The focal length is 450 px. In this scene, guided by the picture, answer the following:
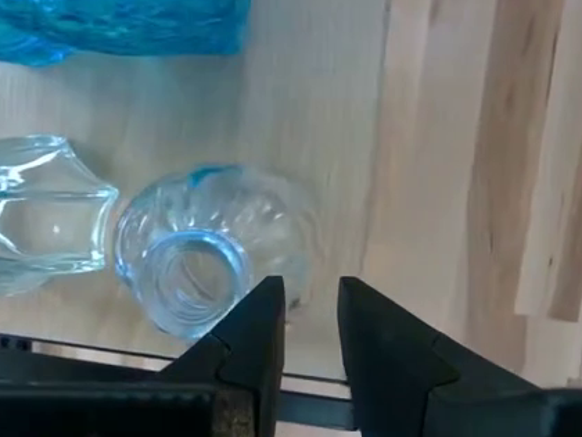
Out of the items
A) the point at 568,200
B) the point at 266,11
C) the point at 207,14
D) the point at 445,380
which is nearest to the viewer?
the point at 445,380

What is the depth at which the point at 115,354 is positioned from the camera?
0.629 feet

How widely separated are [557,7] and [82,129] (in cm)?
31.4

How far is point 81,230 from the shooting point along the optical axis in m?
0.182

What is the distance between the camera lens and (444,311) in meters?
0.327

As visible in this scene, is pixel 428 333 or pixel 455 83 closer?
pixel 428 333

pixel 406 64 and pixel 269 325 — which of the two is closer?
pixel 269 325

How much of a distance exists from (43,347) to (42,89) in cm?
11.2

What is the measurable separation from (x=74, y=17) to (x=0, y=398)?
4.22 inches

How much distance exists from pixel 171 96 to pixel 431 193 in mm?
206

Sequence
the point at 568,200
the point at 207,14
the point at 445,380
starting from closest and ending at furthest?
the point at 445,380 < the point at 207,14 < the point at 568,200

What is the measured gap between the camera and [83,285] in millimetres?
190

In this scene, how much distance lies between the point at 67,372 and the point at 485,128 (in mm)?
294

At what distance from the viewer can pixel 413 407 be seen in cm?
6.4

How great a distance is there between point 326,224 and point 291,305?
37 mm

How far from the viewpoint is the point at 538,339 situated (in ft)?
1.062

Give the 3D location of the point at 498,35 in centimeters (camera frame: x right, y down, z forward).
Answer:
(14.2, -12.6, 31.2)

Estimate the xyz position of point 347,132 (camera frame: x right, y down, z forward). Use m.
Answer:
(0.022, -0.034, 0.181)

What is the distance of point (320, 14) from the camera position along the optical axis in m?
0.178

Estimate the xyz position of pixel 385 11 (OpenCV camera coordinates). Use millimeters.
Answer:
(37, -81, 177)

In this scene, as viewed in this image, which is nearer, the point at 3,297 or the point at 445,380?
the point at 445,380

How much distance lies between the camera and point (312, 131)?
0.595 ft

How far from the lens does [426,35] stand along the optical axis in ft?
1.035
